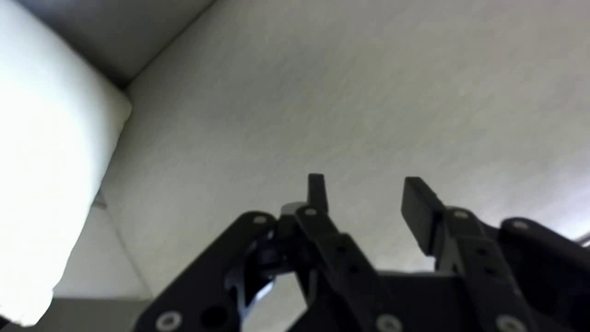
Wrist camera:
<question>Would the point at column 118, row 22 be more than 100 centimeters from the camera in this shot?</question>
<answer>Nope</answer>
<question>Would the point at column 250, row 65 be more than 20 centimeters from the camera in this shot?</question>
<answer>Yep</answer>
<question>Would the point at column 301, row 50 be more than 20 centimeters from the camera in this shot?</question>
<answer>Yep</answer>
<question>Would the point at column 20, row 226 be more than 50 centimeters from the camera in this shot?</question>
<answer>Nope</answer>
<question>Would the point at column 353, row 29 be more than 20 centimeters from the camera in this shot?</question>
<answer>Yep</answer>
